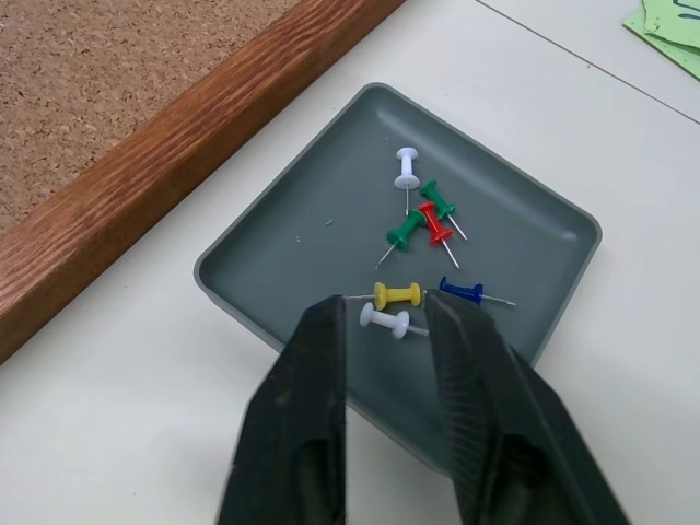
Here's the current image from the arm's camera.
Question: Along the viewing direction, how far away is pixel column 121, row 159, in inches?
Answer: Depth: 4.9 in.

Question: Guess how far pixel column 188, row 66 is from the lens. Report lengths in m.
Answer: Looks like 0.141 m.

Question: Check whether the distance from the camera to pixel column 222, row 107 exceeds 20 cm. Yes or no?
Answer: No.

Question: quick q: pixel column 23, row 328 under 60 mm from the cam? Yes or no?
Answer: No.

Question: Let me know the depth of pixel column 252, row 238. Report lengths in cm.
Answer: 13.4 cm.

